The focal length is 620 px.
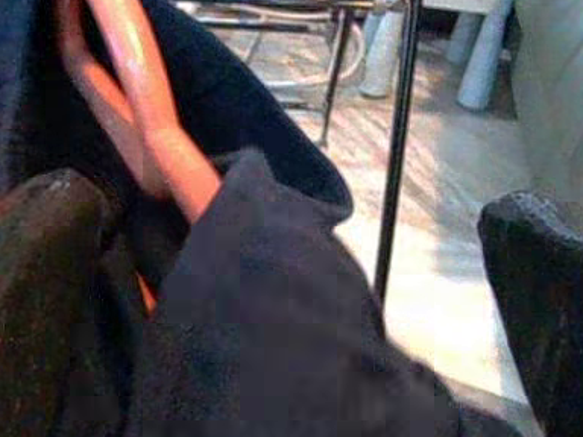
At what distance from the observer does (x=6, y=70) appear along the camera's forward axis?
7.46 inches

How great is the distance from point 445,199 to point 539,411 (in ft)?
3.806

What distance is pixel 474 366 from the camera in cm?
92.3

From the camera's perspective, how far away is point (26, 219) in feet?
0.254

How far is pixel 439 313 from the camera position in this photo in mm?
997

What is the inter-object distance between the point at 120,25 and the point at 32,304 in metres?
0.126

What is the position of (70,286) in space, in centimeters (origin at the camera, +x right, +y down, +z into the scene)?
(-3.1, 0.9, 8.4)

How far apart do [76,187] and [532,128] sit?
1191 mm

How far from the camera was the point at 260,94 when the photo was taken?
0.206m

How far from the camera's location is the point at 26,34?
0.613 ft

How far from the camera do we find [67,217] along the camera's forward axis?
3.32 inches

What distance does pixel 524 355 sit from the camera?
0.308 feet

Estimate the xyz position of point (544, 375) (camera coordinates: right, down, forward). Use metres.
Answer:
(0.035, 0.022, 0.088)

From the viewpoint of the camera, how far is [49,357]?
0.251 feet

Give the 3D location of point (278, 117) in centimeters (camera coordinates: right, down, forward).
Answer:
(-0.5, -3.4, 20.8)
